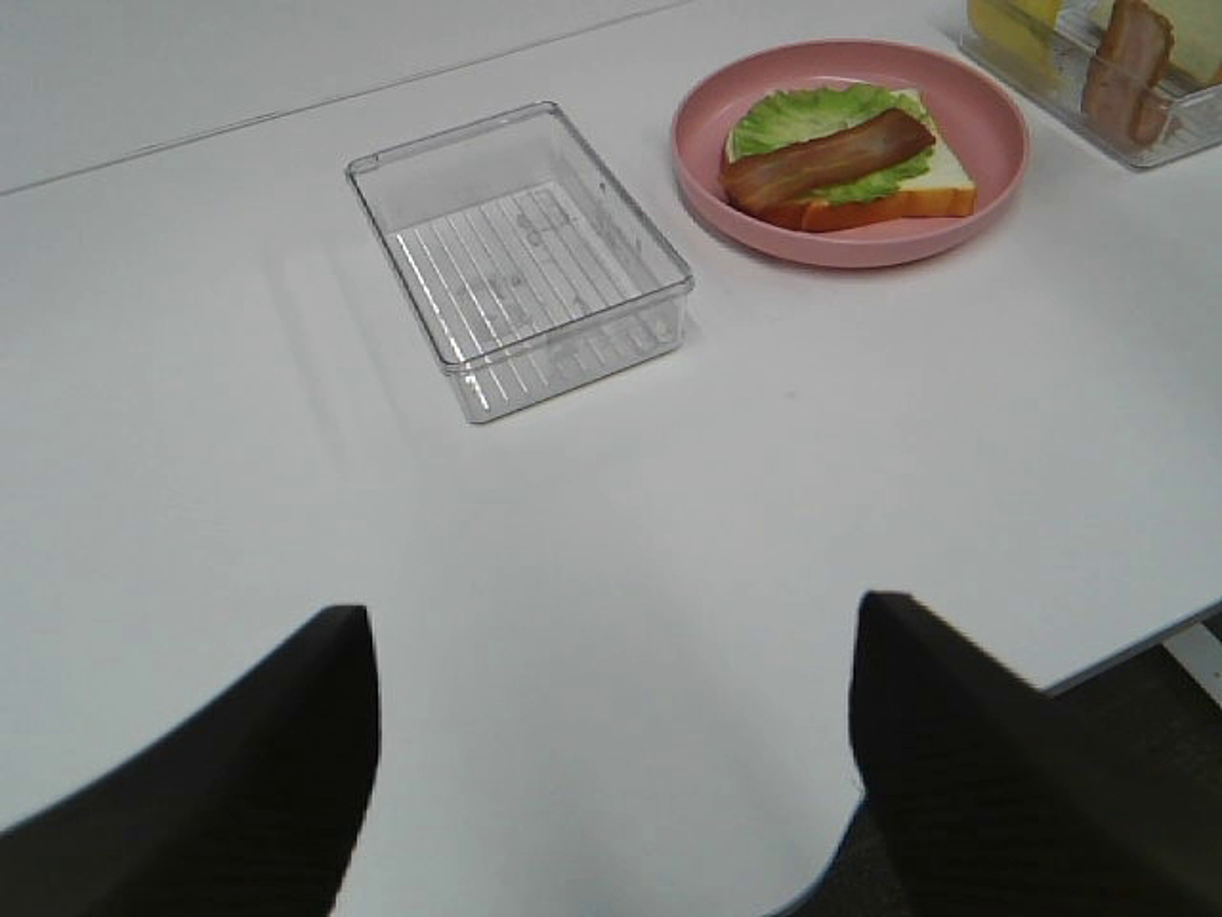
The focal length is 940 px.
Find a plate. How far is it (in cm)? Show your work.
Pixel: (982, 125)
Edge pixels: (673, 153), (1028, 153)
Span in pixels = 1028 - 673 = 355 px
Real span ~ 20.5 cm
Depth = focal length * real span / span in pixels = 940 * 20.5 / 355 = 54.3 cm
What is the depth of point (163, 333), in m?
0.54
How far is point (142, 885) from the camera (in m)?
0.06
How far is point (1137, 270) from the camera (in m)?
0.52
